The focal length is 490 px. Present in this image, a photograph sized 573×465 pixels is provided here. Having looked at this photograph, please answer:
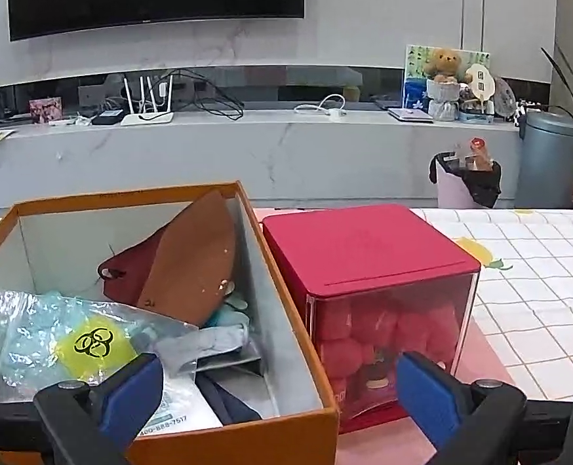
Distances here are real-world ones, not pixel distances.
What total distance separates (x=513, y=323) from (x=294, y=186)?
143.1 cm

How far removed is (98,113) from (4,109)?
505 mm

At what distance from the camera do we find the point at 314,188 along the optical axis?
182.9cm

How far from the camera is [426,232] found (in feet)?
1.10

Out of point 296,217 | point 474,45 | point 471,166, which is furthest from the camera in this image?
point 474,45

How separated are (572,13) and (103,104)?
2125 mm

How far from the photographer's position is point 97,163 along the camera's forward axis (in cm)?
173.8

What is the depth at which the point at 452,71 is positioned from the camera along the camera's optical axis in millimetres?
1863

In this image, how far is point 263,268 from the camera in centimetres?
30.2

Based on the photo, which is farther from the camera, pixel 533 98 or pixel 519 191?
pixel 533 98

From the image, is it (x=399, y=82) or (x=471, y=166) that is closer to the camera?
(x=471, y=166)

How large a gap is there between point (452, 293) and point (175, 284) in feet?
0.71

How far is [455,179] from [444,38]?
2.440ft

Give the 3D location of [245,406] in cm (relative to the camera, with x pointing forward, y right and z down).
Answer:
(29.9, -2.6, 11.1)

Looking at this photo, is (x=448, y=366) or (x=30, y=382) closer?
(x=30, y=382)

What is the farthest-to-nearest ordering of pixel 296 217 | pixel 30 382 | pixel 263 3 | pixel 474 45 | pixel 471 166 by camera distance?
pixel 474 45 > pixel 263 3 > pixel 471 166 > pixel 296 217 > pixel 30 382

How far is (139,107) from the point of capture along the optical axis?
183.4 centimetres

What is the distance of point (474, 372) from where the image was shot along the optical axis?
36.3cm

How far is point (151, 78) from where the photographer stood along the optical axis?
1.83m

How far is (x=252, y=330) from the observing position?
351mm

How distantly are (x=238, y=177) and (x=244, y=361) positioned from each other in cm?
149.9

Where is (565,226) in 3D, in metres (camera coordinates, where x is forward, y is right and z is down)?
(0.630, 0.404, -0.010)

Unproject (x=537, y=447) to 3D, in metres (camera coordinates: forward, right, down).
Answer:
(0.088, 0.054, 0.046)
